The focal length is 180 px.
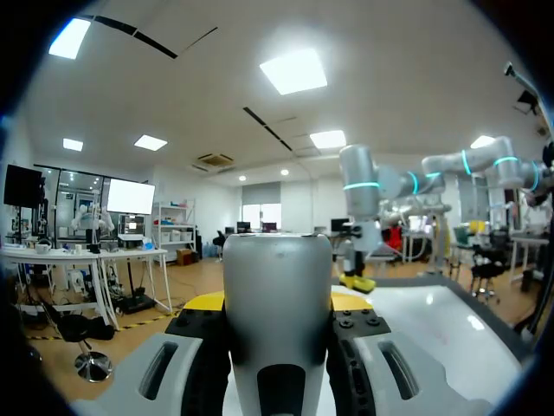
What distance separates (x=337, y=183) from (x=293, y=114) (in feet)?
9.319

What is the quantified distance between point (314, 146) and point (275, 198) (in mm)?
2291

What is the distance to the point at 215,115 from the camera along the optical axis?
2371mm

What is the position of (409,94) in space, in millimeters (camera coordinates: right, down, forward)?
(1693, -1590, 1573)

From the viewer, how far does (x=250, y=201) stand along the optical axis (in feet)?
19.002

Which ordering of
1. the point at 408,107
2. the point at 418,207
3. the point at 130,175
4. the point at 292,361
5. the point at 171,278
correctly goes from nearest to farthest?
1. the point at 292,361
2. the point at 418,207
3. the point at 408,107
4. the point at 171,278
5. the point at 130,175

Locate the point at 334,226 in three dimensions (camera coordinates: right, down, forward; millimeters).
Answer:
(1330, 303, 4466)

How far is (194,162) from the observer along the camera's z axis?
13.670ft

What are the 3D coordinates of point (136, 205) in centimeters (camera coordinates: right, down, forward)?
(-164.8, -9.9, 160.5)

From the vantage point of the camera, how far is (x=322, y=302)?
0.072 meters

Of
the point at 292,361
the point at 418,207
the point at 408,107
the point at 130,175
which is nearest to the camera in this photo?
the point at 292,361

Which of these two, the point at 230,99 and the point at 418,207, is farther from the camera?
the point at 230,99

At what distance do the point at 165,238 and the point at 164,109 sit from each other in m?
2.995

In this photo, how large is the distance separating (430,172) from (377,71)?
1.719m

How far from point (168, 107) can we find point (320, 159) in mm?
3404

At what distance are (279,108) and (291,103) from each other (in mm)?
208

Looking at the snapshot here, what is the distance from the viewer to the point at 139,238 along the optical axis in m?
1.590

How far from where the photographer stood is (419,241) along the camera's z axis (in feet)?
11.930

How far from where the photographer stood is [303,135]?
10.296 ft

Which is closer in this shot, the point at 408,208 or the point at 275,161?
the point at 408,208

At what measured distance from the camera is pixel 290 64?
1382 mm

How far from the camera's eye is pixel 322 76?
1.556 metres

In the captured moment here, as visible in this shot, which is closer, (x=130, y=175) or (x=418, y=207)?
(x=418, y=207)
